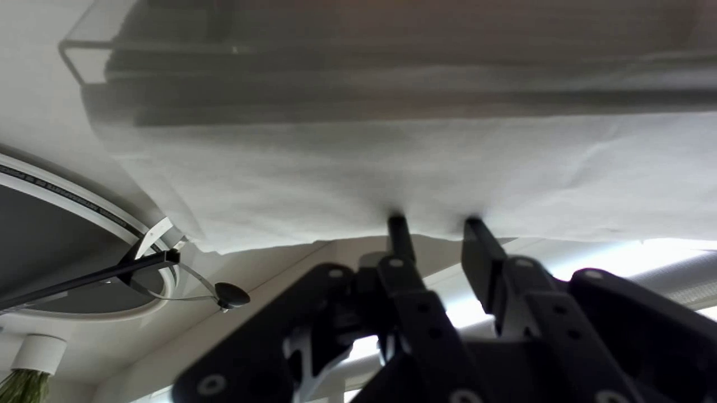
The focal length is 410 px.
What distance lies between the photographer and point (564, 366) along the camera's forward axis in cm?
7.7

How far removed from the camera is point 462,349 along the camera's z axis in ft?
0.267

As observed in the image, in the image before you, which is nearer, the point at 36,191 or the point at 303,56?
the point at 303,56

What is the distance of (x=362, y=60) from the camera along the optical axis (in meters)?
0.111

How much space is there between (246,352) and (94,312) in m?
0.746

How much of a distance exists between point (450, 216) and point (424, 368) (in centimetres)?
8.8

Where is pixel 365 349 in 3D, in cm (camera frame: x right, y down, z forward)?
(0.6, 19.4, 54.5)

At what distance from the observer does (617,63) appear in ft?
0.344

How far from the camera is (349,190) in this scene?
13.9 centimetres

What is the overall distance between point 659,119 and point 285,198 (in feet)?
0.365

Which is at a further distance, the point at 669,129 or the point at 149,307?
the point at 149,307

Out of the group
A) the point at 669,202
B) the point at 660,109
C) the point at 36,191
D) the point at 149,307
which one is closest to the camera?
the point at 660,109

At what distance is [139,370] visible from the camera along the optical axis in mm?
987

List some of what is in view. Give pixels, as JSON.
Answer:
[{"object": "clear holder", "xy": [90, 44]}]

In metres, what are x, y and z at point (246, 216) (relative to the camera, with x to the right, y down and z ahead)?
(-0.042, 0.005, 0.151)

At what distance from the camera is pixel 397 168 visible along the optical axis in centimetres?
12.8

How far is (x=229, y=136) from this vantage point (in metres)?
0.112

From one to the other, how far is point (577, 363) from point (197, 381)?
0.238 ft
